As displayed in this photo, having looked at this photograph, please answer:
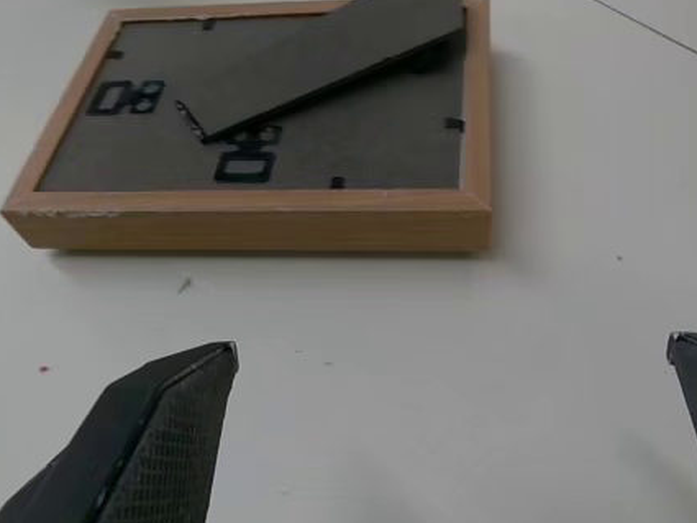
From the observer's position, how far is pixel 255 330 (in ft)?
0.65

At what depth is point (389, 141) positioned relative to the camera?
8.23 inches

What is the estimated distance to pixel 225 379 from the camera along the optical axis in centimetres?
9.9

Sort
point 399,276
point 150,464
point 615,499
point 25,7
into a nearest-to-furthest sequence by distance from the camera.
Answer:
point 150,464, point 615,499, point 399,276, point 25,7

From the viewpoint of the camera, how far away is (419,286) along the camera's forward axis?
197 mm

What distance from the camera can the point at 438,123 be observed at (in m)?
0.21

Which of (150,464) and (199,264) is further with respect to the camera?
(199,264)

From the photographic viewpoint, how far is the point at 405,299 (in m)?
0.20

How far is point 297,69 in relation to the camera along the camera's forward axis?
0.763 feet

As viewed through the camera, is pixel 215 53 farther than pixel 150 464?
Yes

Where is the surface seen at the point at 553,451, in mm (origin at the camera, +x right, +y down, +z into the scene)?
(51, 47, 156)

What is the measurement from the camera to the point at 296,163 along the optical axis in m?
0.21

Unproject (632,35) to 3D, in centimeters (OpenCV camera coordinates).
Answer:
(11.5, -9.2, 25.9)

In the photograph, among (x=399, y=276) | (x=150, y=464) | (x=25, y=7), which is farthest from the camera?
(x=25, y=7)

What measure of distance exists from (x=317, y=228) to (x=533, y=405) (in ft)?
0.27

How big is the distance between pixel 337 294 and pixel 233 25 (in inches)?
5.04

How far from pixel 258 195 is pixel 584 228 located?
0.10 m

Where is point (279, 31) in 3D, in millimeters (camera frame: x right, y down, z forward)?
(-26, -88, 255)

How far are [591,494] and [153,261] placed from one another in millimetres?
154

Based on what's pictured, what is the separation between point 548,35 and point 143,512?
0.25 m

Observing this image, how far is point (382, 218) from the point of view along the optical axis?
0.631 feet

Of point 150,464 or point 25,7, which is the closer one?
point 150,464
